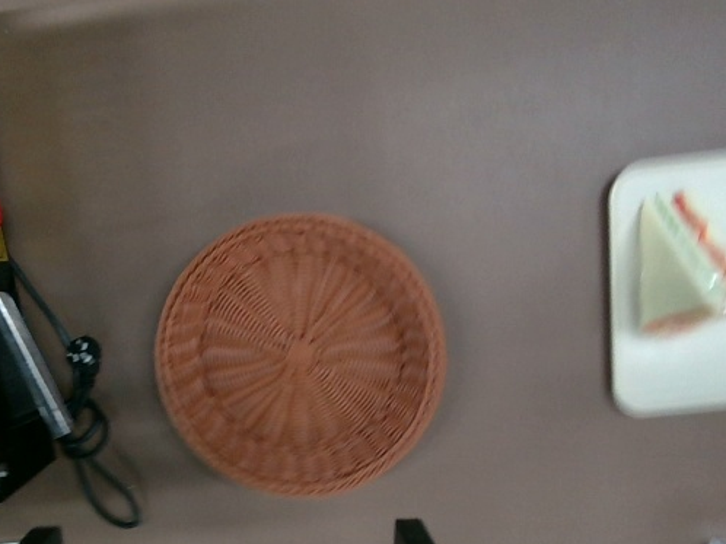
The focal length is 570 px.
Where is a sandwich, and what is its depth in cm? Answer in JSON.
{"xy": [685, 263], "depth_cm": 55.3}
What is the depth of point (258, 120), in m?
0.58
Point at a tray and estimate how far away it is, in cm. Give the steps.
Location: (701, 384)
Opposite edges: (689, 153), (689, 412)
Span in pixels = 412 − 153 = 259 px
True span ≈ 27.5 cm
Depth = focal length × true span ÷ span in pixels = 570 × 27.5 ÷ 259 = 60.5 cm
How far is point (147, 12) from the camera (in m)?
0.57
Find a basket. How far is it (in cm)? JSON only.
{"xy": [298, 353], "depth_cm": 61.0}
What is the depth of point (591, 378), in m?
0.62
